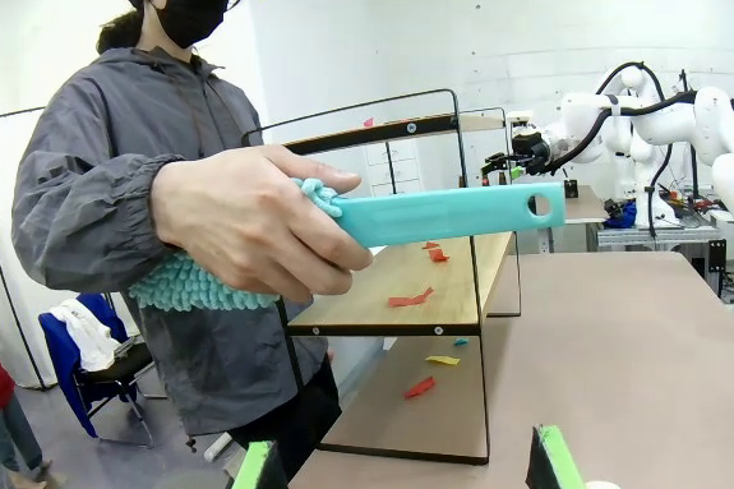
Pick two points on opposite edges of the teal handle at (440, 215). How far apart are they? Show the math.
Actual size ≈ 13.3 cm
Endpoints: (339, 223), (564, 206)
Size in the image = sqrt((564 - 339)^2 + (223 - 206)^2) = 226 px
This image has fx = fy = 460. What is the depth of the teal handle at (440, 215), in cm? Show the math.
Distance from the camera = focal length * actual size / size in the image = 460 * 13.3 / 226 = 27.1 cm
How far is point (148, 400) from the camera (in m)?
2.65
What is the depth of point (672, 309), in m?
0.70
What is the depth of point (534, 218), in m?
0.26
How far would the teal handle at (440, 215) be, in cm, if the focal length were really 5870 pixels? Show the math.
Distance from the camera = focal length * actual size / size in the image = 5870 * 13.3 / 226 = 345.4 cm
